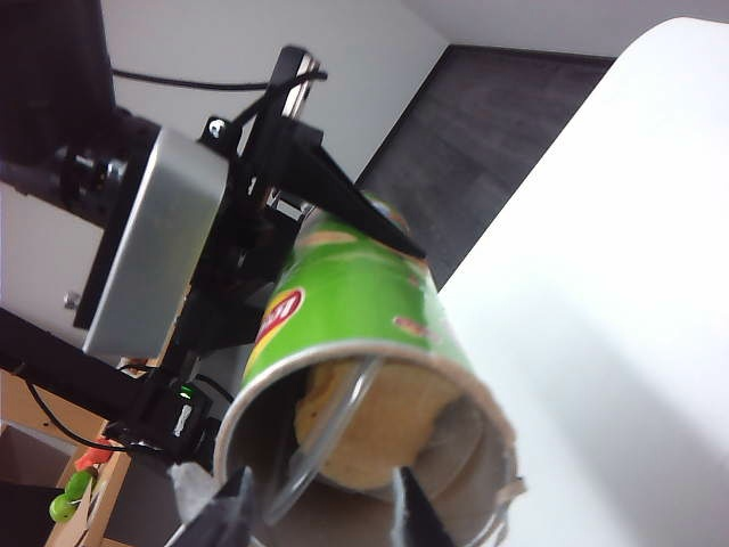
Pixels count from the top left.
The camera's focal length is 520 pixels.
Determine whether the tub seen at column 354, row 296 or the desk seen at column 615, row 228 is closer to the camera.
the tub
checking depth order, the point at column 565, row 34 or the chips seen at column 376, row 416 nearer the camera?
the chips seen at column 376, row 416
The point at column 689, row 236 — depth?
345mm
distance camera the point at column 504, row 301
479mm
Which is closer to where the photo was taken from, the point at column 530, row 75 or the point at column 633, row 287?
the point at column 633, row 287
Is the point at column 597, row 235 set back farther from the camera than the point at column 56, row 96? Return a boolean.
true
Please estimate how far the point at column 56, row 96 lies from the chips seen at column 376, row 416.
181mm
